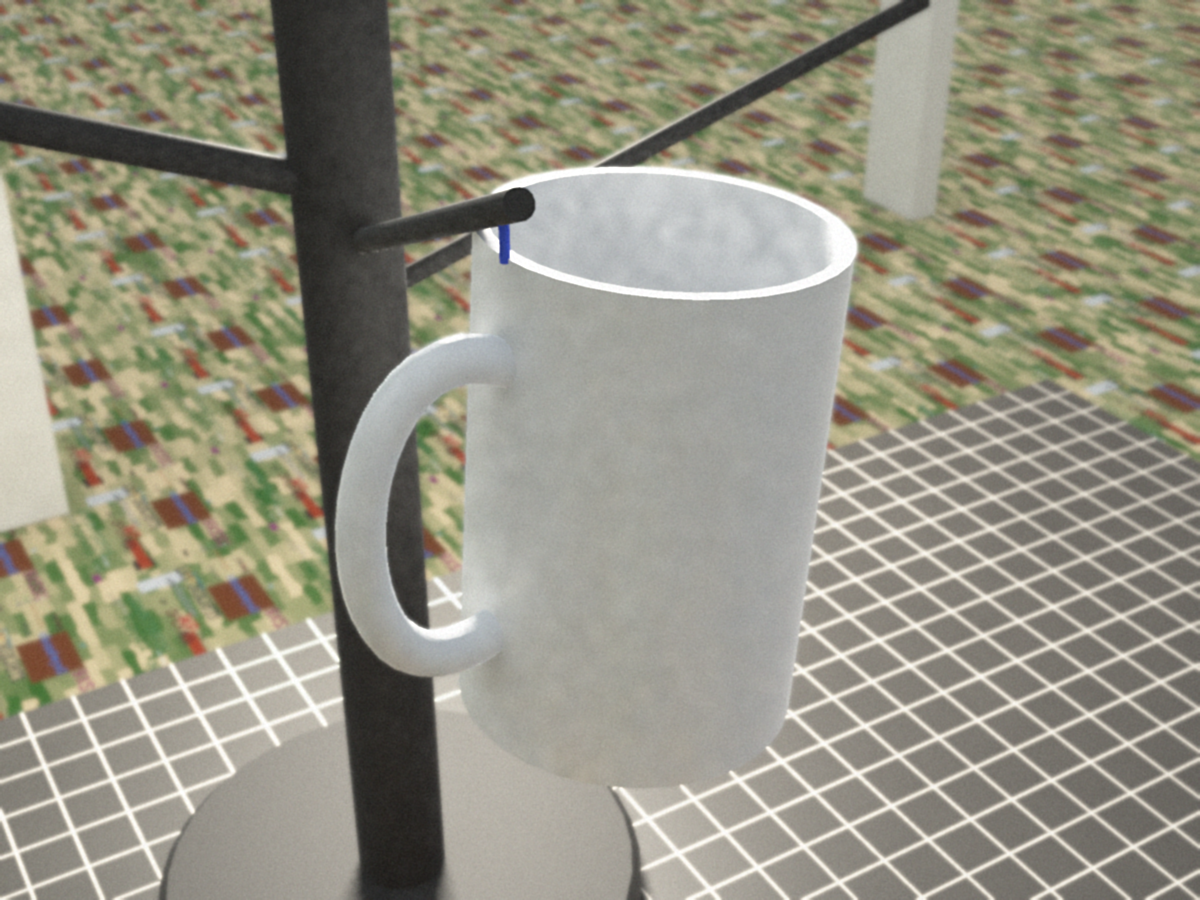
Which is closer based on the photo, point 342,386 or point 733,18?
point 342,386

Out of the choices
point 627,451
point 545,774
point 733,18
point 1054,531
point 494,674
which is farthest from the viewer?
point 733,18

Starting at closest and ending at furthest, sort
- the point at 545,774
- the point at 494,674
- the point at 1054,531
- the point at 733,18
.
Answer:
the point at 494,674
the point at 545,774
the point at 1054,531
the point at 733,18

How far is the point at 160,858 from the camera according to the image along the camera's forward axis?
1.766 ft

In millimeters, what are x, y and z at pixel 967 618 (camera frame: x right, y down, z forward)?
(152, 70, 657)

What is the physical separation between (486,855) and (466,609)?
7.51 inches

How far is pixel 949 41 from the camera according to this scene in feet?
8.877

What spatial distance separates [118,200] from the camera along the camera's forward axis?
2940 mm

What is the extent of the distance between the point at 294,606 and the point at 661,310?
159.7 cm

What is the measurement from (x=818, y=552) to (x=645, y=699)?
0.375m

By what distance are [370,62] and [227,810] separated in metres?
0.278

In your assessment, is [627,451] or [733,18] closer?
[627,451]

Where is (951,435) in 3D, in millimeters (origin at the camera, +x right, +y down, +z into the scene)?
(175, -7, 789)

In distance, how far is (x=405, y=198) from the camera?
2.949m

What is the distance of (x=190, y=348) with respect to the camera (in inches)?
94.91

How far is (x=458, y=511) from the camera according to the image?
6.601 ft

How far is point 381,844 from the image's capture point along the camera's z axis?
498 millimetres

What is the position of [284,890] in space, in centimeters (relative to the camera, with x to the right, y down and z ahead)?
(-10.1, 14.1, 50.7)

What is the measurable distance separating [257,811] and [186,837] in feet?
0.081

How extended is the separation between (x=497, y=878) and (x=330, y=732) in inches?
3.79

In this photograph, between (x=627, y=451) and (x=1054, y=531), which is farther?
(x=1054, y=531)

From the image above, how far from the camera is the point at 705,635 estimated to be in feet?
1.082

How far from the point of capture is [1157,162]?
10.225ft
